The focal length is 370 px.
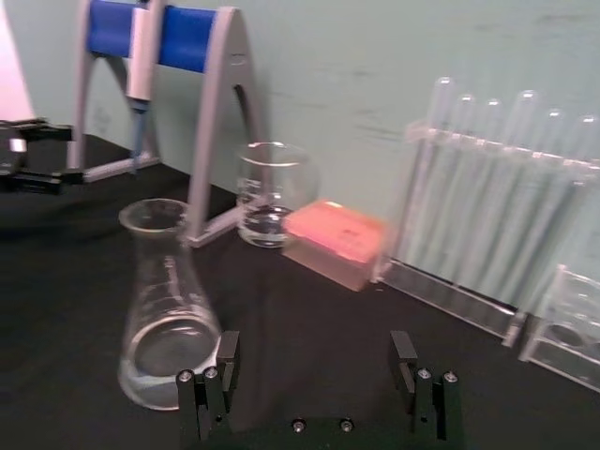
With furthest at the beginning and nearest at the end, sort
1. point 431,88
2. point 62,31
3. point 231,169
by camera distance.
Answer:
1. point 62,31
2. point 231,169
3. point 431,88

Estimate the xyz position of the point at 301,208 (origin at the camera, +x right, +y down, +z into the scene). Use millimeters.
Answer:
(5, -22, 481)

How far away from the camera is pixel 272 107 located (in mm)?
519

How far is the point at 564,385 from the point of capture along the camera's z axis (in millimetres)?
324

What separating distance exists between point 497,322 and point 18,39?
3.830 ft

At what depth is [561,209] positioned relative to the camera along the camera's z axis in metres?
0.357

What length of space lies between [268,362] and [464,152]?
0.292 meters

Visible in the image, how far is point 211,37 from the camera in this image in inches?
15.83

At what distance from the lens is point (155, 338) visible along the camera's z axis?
25.9cm

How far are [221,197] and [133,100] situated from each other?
7.88 inches

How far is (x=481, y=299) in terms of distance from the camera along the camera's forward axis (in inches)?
16.59

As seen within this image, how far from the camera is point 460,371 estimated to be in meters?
0.332

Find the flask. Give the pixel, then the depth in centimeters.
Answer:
[169, 308], 25.3 centimeters

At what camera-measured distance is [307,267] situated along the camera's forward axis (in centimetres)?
45.5

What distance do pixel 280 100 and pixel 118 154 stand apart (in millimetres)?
415

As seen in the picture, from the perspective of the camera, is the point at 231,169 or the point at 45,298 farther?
the point at 231,169

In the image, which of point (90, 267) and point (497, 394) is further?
point (90, 267)

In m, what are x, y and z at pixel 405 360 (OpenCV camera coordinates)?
(0.043, 0.054, 0.146)
